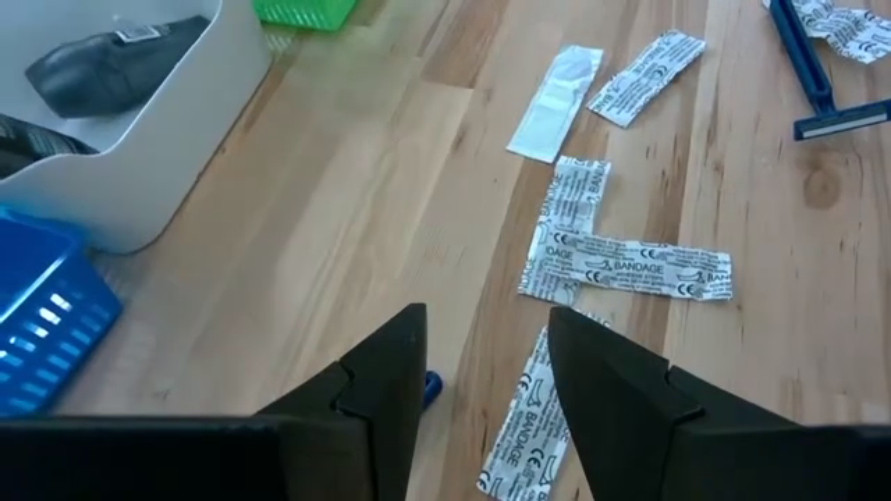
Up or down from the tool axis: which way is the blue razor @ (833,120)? up
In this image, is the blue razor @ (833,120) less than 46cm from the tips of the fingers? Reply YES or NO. YES
